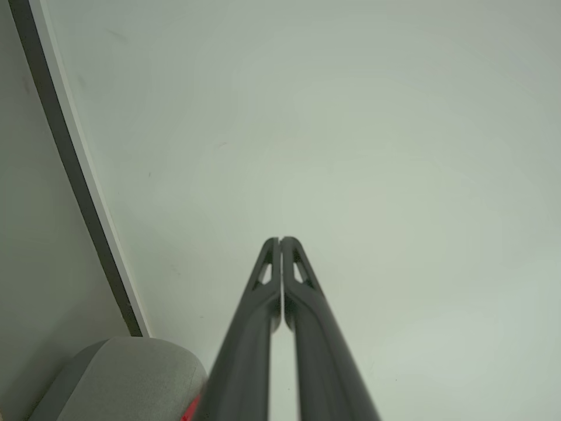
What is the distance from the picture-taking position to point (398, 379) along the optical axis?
3.287 feet

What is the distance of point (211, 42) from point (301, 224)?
1.403 ft

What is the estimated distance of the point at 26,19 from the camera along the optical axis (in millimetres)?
497

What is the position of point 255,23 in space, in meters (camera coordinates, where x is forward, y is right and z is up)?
(0.512, -0.045, 0.333)

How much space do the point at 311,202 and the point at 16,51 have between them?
0.661 meters

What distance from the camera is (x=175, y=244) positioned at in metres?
0.738

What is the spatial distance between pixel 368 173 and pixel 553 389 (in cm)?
122.5

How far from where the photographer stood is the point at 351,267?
764 mm

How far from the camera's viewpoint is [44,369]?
1.857 ft

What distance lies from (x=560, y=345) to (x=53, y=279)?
1.521 m

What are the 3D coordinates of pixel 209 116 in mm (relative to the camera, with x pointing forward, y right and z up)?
(587, -145, 193)

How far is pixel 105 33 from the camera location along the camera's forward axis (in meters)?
0.518

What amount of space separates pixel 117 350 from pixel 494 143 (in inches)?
37.27

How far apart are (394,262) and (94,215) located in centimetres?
77.9

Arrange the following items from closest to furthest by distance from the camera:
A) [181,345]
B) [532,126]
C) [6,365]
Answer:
[6,365]
[532,126]
[181,345]

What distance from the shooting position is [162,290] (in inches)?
32.10

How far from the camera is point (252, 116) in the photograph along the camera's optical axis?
0.587 meters

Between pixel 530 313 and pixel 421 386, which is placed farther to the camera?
pixel 421 386

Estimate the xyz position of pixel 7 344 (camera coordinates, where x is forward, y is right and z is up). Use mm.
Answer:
(486, -511, -250)

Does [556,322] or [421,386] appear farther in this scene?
[421,386]

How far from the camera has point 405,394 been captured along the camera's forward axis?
1.047 m

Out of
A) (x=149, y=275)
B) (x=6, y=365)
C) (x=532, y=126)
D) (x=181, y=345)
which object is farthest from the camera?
(x=181, y=345)
